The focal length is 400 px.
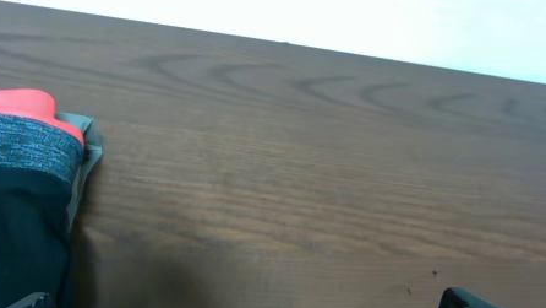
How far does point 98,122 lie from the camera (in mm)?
395

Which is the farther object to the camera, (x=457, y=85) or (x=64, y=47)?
(x=457, y=85)

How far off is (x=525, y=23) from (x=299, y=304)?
0.551 meters

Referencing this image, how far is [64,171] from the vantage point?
242 mm

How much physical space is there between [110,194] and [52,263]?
0.143 m

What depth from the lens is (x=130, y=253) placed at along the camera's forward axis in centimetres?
30.8

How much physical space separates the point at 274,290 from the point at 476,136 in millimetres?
377

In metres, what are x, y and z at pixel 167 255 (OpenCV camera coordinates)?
(-0.087, 0.083, 0.315)

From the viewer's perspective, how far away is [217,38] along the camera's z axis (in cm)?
55.7

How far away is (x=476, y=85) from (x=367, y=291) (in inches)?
17.67

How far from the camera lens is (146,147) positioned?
388 mm

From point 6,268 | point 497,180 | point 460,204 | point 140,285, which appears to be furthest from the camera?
point 497,180

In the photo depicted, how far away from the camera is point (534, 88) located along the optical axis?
693 millimetres

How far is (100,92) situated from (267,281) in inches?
10.71

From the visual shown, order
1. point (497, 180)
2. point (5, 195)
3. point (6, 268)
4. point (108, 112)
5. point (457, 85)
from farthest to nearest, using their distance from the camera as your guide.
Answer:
point (457, 85), point (497, 180), point (108, 112), point (5, 195), point (6, 268)

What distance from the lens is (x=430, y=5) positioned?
0.574 metres

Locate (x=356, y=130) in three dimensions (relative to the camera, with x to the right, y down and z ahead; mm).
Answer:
(100, -28, 493)

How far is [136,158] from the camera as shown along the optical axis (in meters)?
0.375

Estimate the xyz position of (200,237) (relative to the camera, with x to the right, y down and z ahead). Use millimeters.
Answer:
(-63, 71, 335)

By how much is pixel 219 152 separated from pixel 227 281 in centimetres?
14.2

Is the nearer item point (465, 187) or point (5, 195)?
point (5, 195)

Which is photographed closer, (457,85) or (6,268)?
(6,268)

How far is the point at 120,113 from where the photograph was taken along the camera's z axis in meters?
0.411
